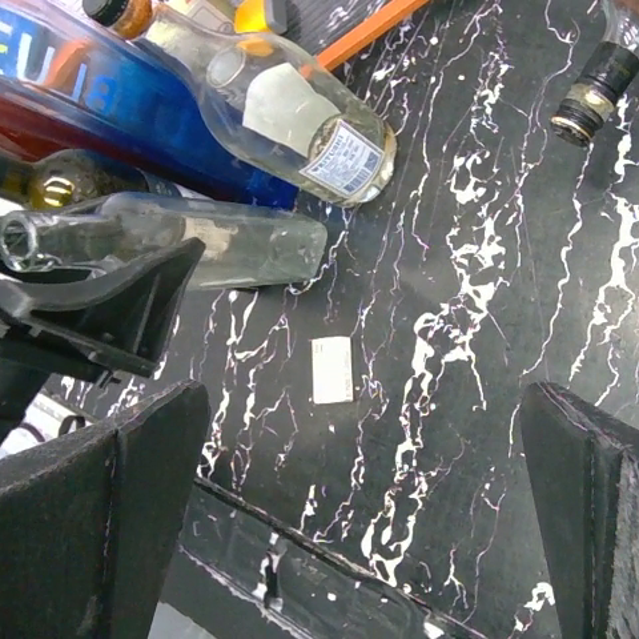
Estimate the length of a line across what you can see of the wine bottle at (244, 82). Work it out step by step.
Actual size ~ 8.0 cm
Opposite edges: (207, 124), (283, 39)
Size in the image = sqrt((283 - 207)**2 + (124 - 39)**2) = 114 px
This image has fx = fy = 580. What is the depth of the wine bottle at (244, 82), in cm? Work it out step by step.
Depth = focal length * actual size / size in the image = 580 * 8.0 / 114 = 40.7 cm
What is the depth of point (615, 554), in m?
0.090
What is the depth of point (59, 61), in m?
0.360
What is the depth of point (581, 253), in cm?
41.3
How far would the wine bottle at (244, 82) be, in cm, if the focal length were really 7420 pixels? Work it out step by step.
Depth = focal length * actual size / size in the image = 7420 * 8.0 / 114 = 520.7 cm
